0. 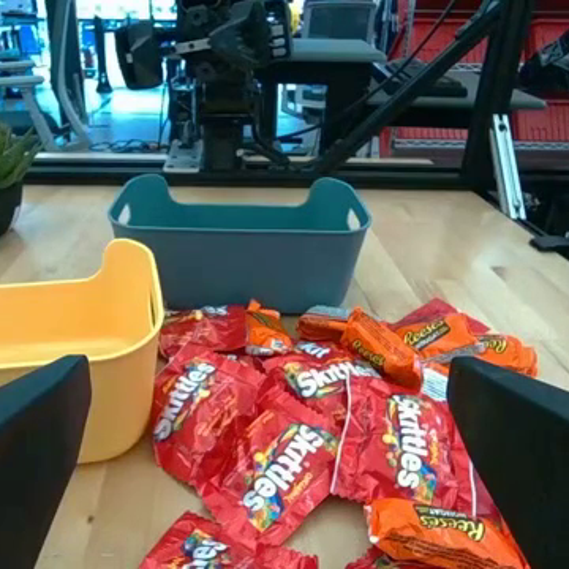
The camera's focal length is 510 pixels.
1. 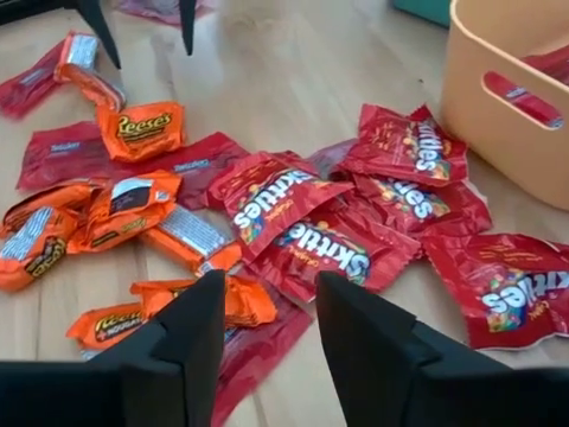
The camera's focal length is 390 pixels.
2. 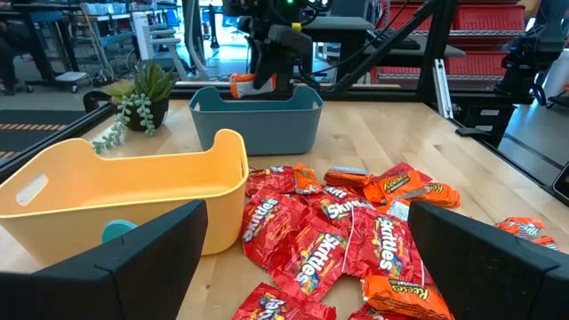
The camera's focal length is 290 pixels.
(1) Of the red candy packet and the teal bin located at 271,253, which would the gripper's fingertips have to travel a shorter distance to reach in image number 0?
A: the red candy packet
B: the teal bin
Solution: A: the red candy packet
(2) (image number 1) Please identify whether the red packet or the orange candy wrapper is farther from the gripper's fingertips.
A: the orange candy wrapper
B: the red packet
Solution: A: the orange candy wrapper
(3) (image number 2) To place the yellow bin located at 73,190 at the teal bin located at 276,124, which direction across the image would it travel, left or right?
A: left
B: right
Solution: B: right
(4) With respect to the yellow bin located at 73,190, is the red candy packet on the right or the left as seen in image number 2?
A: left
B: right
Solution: B: right
